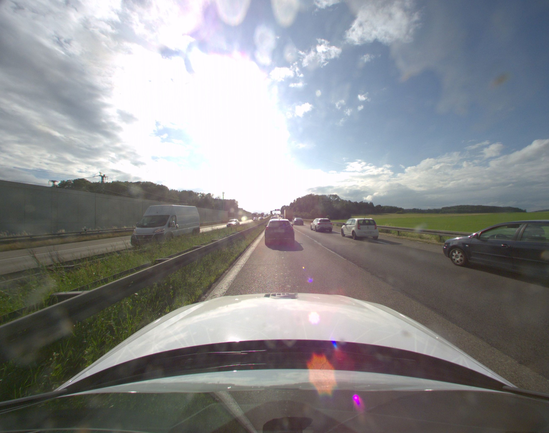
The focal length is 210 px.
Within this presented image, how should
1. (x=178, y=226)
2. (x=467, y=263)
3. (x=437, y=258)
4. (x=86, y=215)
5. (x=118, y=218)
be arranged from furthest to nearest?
1. (x=118, y=218)
2. (x=86, y=215)
3. (x=178, y=226)
4. (x=437, y=258)
5. (x=467, y=263)

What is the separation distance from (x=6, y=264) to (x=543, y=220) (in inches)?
719

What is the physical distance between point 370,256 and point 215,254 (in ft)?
19.1

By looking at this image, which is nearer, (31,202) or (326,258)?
(326,258)

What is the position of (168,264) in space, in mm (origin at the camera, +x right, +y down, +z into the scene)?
(-2170, 959, 4052)

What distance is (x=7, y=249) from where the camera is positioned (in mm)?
14079

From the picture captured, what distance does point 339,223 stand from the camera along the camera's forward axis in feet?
98.0

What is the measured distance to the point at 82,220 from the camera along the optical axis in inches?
1042

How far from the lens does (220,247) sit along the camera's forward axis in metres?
8.28

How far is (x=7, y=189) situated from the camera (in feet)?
62.9

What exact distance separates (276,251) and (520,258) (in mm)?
7316

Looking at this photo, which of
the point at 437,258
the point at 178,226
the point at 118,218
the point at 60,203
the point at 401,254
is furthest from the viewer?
the point at 118,218

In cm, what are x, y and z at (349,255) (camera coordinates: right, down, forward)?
(279, 155, 803)

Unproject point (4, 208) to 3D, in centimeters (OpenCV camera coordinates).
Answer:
(-2515, -57, 1886)

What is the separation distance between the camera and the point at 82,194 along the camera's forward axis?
26.6m

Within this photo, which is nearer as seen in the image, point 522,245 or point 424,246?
point 522,245

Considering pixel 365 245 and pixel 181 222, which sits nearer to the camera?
pixel 365 245

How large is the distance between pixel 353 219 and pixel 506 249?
31.3 feet

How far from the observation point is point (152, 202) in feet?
136

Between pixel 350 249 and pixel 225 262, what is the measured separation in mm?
5697

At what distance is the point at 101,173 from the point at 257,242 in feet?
209

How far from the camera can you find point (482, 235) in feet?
19.0

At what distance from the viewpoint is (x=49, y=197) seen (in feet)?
74.5
